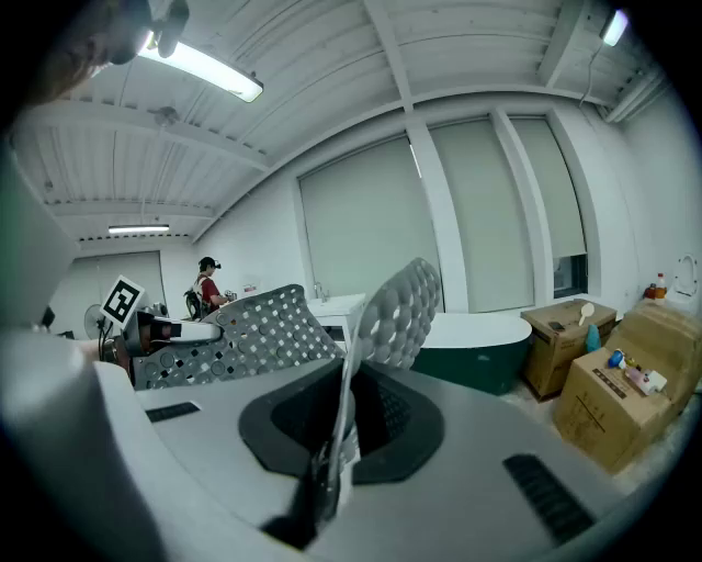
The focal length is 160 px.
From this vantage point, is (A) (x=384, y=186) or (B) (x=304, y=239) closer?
(A) (x=384, y=186)

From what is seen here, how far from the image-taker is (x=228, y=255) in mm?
2853

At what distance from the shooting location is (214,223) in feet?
10.052

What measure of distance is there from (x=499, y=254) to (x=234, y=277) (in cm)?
403.9

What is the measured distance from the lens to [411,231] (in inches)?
64.68

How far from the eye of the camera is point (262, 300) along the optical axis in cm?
29.3

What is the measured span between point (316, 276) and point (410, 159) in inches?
71.57

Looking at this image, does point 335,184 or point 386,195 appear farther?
point 335,184

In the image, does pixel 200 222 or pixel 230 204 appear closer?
pixel 230 204

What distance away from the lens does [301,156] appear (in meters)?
1.899

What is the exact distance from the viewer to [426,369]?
0.929 metres

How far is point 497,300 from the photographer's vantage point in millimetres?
1362

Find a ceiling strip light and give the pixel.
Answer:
(202, 68)

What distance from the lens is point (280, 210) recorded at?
7.019ft

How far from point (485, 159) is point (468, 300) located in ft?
4.911

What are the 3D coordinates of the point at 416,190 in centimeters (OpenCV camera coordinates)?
(69.1, -93.3, 156.1)

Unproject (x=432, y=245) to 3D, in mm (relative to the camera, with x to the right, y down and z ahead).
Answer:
(838, -343, 1576)

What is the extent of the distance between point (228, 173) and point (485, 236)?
3441 millimetres
